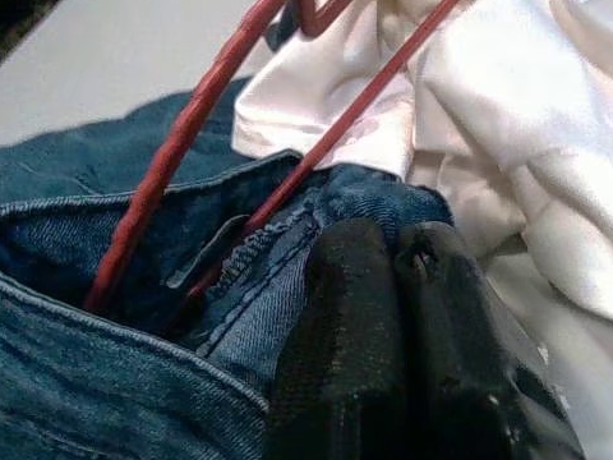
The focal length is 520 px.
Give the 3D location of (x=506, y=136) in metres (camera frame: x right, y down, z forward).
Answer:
(0.051, -0.024, 0.127)

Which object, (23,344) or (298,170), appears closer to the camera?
(23,344)

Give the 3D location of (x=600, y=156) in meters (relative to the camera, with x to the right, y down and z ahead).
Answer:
(0.070, -0.017, 0.116)

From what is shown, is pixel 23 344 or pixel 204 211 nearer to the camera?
pixel 23 344

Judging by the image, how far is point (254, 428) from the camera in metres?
0.089

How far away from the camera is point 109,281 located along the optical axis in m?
0.118

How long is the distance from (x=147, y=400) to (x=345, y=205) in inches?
2.21

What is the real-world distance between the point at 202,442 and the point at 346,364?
49mm

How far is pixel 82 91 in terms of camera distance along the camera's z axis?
14.22 inches

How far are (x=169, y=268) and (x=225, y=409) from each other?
0.189 ft

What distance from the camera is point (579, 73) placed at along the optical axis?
12.4 cm

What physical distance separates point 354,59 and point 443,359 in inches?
5.55

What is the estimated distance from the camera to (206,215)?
5.81 inches

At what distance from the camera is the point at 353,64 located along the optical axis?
0.589ft

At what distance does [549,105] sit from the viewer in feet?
0.399

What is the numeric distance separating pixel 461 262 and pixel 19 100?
0.422m

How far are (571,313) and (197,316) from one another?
0.098 metres

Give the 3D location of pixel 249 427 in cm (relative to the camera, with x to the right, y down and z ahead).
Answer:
(-0.9, 3.3, 8.9)

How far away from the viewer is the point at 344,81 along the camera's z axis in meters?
0.183

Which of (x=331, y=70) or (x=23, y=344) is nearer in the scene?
(x=23, y=344)

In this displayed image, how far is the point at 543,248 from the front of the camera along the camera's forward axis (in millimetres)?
128
